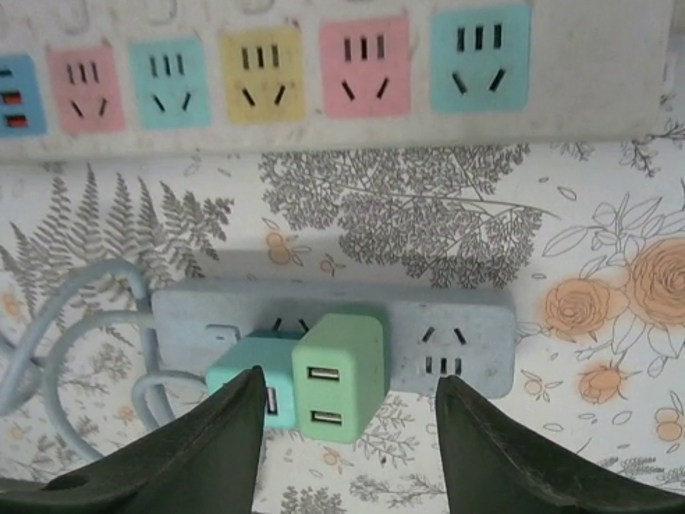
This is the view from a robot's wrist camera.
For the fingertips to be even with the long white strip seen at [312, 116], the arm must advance twelve centimetres.
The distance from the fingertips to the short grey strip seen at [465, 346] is ten centimetres.
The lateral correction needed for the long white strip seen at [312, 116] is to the left.
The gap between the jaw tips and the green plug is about five centimetres.
